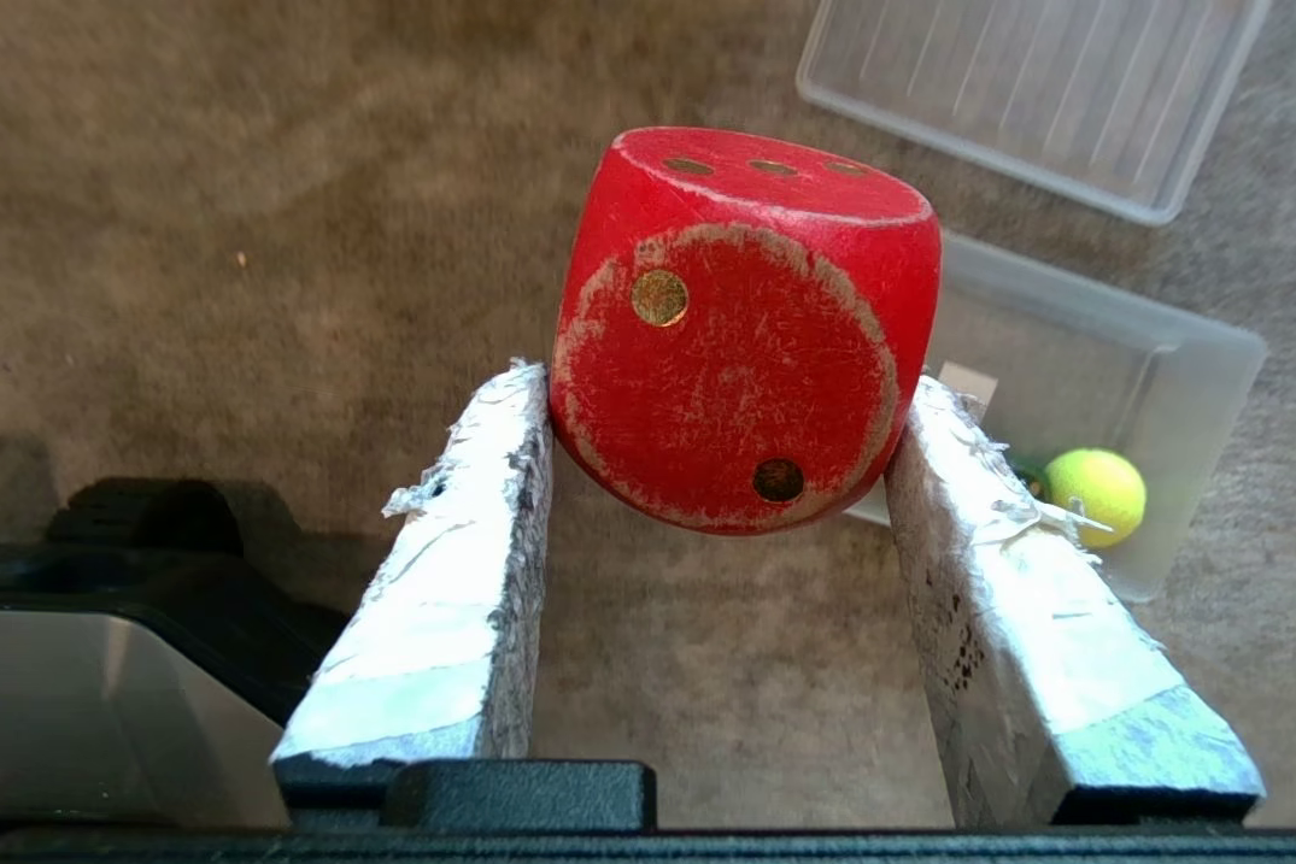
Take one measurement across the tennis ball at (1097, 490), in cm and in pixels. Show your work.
Physical size ~ 6.3 cm
Edge pixels: (1069, 452), (1130, 534)
Size in pixels = sqrt((1130 - 1069)**2 + (534 - 452)**2) = 102 px
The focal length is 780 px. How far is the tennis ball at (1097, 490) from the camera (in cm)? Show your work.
Depth = focal length * physical size / size in pixels = 780 * 6.3 / 102 = 48.2 cm
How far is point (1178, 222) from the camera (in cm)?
52.1
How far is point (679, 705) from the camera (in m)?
0.58
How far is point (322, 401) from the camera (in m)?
0.55
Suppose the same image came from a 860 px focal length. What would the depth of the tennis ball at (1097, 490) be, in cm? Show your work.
Depth = focal length * physical size / size in pixels = 860 * 6.3 / 102 = 53.1 cm
